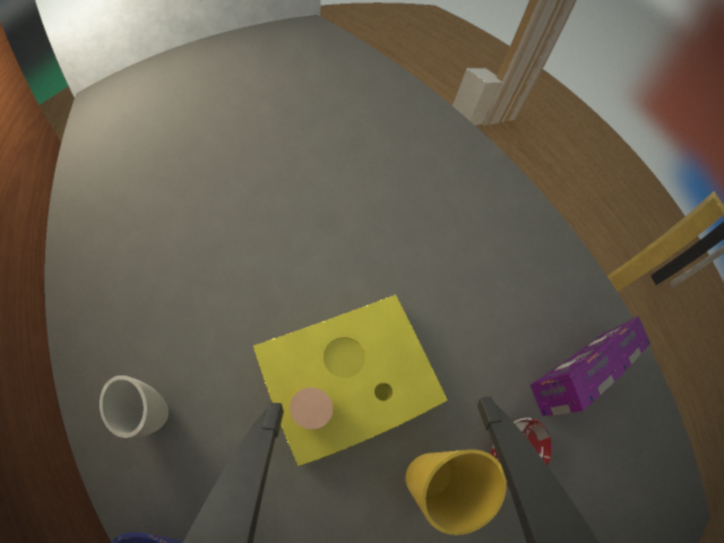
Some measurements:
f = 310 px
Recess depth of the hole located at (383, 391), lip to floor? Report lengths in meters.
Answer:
0.02 m
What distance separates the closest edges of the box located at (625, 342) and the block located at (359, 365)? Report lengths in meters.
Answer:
0.12 m
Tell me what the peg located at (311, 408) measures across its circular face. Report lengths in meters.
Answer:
0.04 m
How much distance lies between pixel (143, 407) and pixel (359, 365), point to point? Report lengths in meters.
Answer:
0.25 m
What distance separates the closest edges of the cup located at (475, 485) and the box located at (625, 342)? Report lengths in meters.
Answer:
0.13 m
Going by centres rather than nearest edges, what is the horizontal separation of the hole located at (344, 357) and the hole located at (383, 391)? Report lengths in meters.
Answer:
0.05 m
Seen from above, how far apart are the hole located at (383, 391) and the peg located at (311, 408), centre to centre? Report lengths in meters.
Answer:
0.07 m
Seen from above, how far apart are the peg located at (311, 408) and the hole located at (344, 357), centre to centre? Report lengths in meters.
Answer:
0.06 m
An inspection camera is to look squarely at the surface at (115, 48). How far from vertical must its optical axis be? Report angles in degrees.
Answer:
90°
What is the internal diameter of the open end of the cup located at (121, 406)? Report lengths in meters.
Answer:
0.05 m
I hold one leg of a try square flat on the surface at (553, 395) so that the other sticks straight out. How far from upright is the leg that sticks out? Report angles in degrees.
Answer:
90°
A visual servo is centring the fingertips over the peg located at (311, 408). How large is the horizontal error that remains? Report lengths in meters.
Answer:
0.04 m
